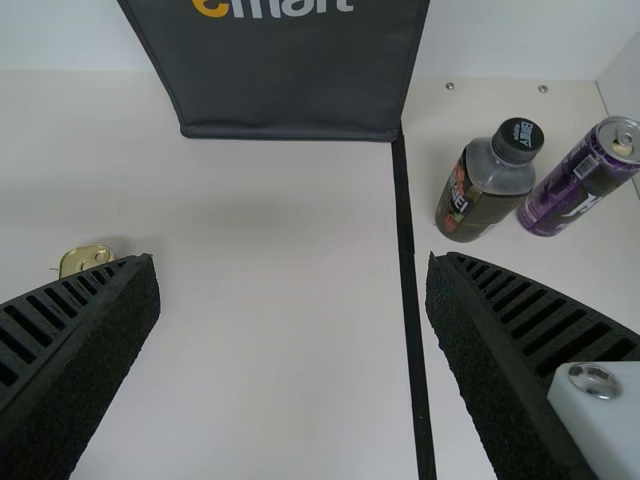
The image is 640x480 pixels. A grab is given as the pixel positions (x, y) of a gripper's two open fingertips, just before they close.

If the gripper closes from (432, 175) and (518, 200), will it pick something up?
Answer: No

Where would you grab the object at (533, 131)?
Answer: [[466, 139], [546, 170]]

